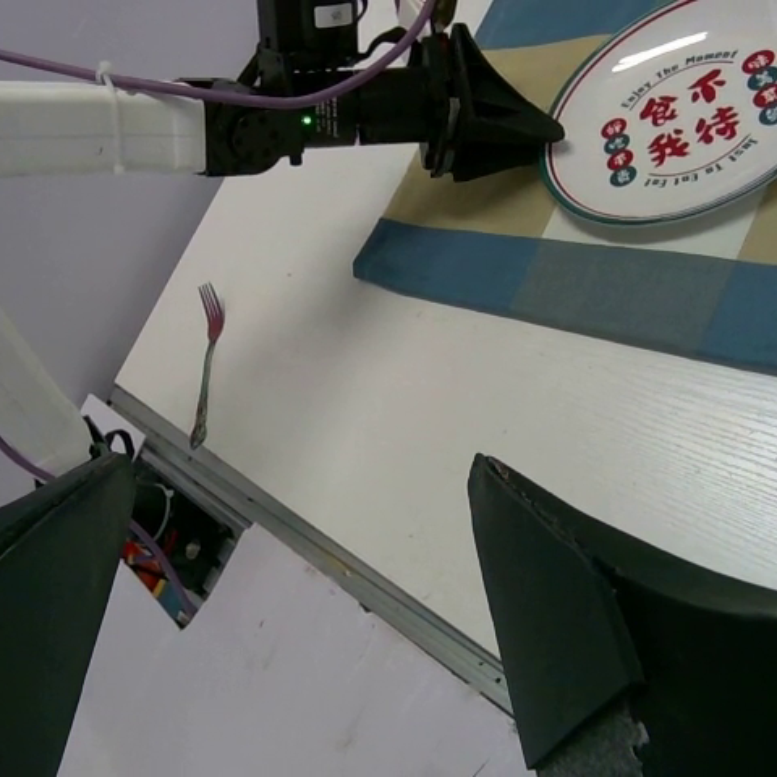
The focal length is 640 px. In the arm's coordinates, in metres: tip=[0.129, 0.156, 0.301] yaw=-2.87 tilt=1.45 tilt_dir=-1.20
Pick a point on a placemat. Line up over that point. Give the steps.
Placemat: at (738, 287)
Going straight down, the gripper lands at: (657, 638)
Gap right in the picture ~ 0.094 m
Gap up in the picture ~ 0.190 m
Picture right, in the arm's axes = (cos(yaw), sin(yaw)) = (cos(-2.87), sin(-2.87)) = (-0.963, -0.268)
Picture up, in the arm's axes = (-sin(yaw), cos(yaw)) = (0.268, -0.963)
Move = gap right * picture right + gap up * picture up = 0.094 * (-0.963, -0.268) + 0.190 * (0.268, -0.963) = (-0.040, -0.208) m
Goal = tip + move = (0.129, 0.156) + (-0.040, -0.208) = (0.089, -0.052) m
Length of the move = sqrt((-0.040)**2 + (-0.208)**2) = 0.212 m
Lined up before the move (within 0.02 m)? 0.212 >= 0.02, so no
